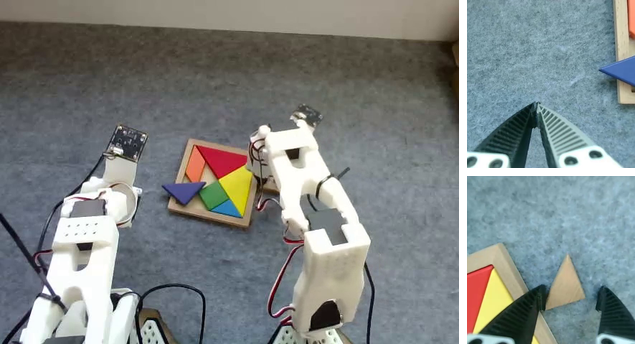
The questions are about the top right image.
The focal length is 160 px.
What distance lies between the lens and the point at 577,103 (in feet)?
0.501

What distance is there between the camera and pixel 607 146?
0.147 metres

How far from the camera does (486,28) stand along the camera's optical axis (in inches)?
6.75

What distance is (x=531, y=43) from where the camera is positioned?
0.162 metres

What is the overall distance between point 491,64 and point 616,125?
0.456 ft

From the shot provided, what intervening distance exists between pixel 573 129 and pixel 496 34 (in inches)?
5.16

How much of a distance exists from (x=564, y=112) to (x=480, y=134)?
95 mm

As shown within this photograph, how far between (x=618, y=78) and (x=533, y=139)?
98mm

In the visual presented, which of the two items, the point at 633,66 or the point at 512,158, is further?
the point at 633,66

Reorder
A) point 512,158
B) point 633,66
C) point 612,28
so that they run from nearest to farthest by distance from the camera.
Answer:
point 512,158
point 633,66
point 612,28

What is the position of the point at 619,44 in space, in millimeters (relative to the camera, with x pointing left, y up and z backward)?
(-59, 34, -140)

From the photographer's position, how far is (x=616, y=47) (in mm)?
143

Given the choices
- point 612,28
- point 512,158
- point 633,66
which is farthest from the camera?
point 612,28

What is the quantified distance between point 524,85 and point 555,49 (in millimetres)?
49

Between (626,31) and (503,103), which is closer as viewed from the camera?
(626,31)

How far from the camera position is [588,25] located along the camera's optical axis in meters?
0.153

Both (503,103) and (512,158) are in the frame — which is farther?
(503,103)

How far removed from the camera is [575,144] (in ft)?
0.269

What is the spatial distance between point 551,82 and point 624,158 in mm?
95

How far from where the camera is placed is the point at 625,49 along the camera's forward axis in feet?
0.455

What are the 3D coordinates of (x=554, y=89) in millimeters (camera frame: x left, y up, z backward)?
(-4, -5, -157)

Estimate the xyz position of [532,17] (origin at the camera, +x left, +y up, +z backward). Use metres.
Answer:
(0.019, 0.068, -0.163)

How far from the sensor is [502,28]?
0.168 m
